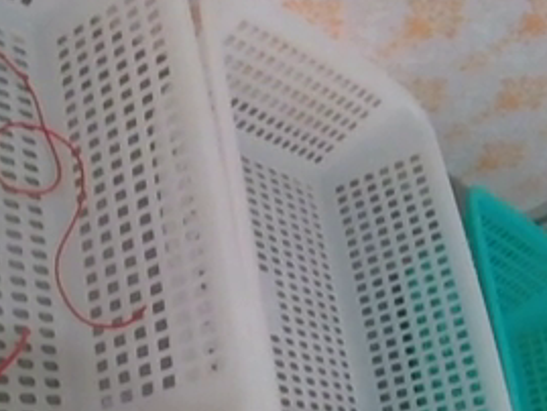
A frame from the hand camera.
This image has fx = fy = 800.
Question: Please report the distance between the lens and the spot at (165, 17).
Answer: 482 mm

Question: From the viewpoint of this shot, is the spot at (495, 308) under 280 mm away? Answer yes or no.
Answer: No

Question: From this vantage point, how far off is the spot at (513, 5)?
Answer: 640 mm

Question: What's the length of the vector from the spot at (405, 237) to the spot at (387, 387)?
Answer: 124 mm

Question: Looking at this photo, what's the depth of the spot at (271, 82)?
Answer: 612 mm

